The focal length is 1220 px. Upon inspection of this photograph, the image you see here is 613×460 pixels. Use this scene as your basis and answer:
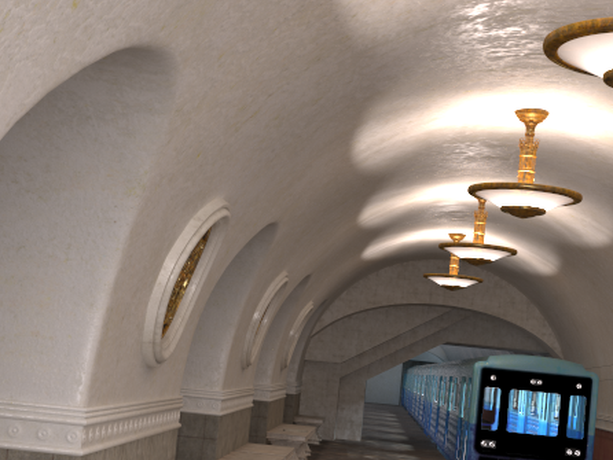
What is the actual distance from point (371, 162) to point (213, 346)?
254 centimetres

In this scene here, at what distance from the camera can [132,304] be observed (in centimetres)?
725

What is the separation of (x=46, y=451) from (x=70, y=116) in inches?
72.1

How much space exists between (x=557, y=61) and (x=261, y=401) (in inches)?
507

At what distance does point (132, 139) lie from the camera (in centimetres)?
612

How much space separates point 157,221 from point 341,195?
235 inches

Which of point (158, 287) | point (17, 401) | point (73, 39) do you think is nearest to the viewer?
point (73, 39)

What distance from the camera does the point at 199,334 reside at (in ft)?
41.2

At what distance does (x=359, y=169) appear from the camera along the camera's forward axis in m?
11.9

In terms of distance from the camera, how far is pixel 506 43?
859 cm

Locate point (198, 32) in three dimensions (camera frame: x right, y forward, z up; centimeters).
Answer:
(-47, 541, 87)

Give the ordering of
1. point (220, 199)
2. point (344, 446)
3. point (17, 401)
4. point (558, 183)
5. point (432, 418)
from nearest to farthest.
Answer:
point (17, 401), point (220, 199), point (558, 183), point (344, 446), point (432, 418)

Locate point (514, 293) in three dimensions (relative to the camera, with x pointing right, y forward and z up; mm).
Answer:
(4284, 24945, -1301)

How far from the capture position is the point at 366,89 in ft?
28.8

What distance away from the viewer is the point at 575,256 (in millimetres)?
17784

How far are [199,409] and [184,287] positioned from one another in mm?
4173

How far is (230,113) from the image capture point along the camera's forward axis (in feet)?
22.6

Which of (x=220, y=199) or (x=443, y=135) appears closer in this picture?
(x=220, y=199)

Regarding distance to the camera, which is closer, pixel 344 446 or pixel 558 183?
pixel 558 183

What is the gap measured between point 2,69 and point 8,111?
26cm

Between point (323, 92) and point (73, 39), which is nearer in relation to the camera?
point (73, 39)

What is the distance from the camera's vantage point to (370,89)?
29.0ft

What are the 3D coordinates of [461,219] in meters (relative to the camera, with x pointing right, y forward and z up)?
(2.34, 18.41, 0.16)
